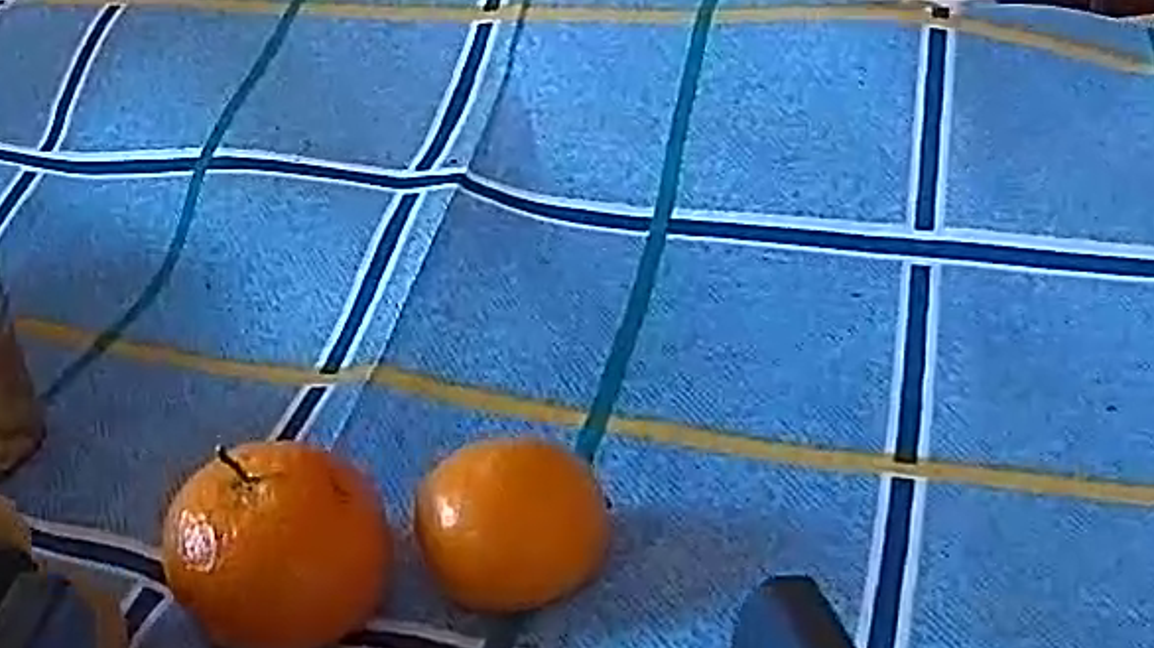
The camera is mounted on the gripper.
<question>A hand sweeping in sideways from the right side of the frame would come level with which one first, the larger orange at (278, 546) or the smaller orange at (509, 520)?
Options: the smaller orange | the larger orange</question>
<answer>the smaller orange</answer>
<question>Quick one: tapping the larger orange at (278, 546) to move it farther from the smaller orange at (509, 520). left or right side, as seen in the image?
Options: right | left</question>
<answer>right</answer>
